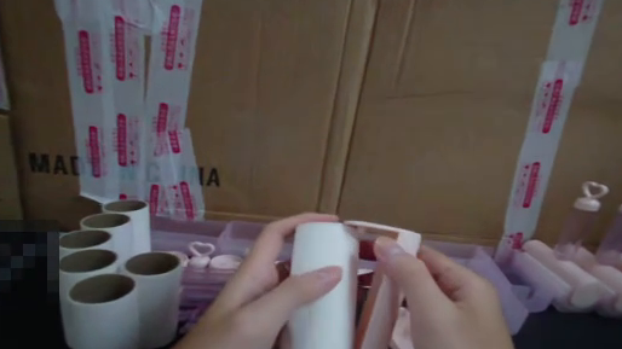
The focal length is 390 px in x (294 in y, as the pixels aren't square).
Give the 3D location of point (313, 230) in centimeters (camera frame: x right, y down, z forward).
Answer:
(0.2, 4.7, 24.9)

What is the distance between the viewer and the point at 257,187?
1.676ft

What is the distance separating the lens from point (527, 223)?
0.522 meters

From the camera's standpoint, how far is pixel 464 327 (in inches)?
7.44

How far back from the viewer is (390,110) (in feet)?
1.542

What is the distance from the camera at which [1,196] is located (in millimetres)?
533

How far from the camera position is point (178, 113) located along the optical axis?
477 mm

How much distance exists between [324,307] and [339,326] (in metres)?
0.017

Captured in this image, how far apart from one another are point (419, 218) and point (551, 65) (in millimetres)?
291

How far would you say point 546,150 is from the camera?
1.576 feet

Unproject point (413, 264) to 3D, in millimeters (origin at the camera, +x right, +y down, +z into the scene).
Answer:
(57, 66, 211)

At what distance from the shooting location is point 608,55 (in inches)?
16.70

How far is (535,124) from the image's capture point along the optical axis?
46.7 cm

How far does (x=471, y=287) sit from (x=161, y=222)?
1.439 ft

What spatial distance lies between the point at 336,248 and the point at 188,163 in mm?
323

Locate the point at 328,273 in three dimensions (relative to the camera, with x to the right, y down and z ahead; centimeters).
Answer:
(1.1, 7.5, 22.0)
